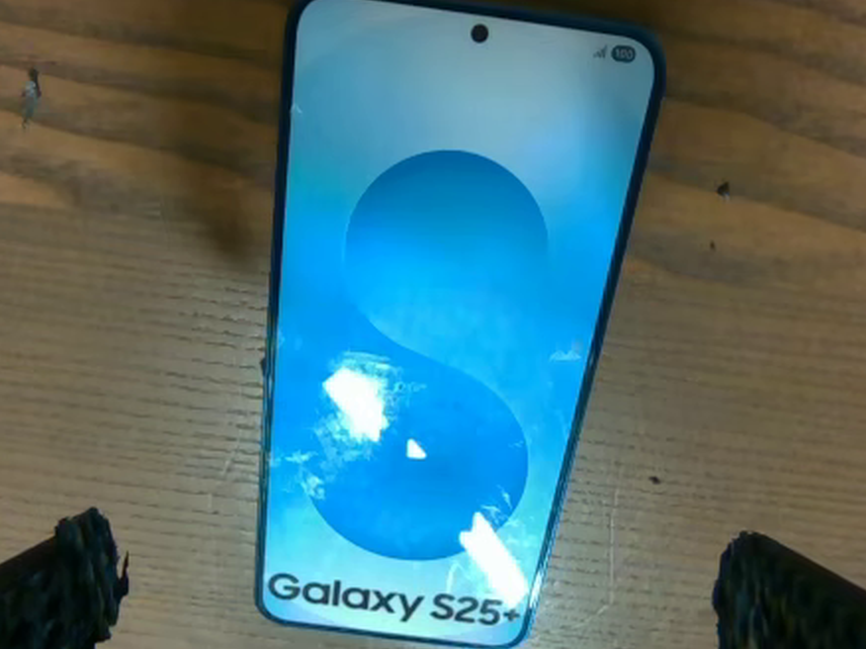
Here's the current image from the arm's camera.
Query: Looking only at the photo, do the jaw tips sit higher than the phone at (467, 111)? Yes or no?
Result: No.
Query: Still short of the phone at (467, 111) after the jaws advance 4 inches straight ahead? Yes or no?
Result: No.
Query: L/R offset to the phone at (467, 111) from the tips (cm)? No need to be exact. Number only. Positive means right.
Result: 1
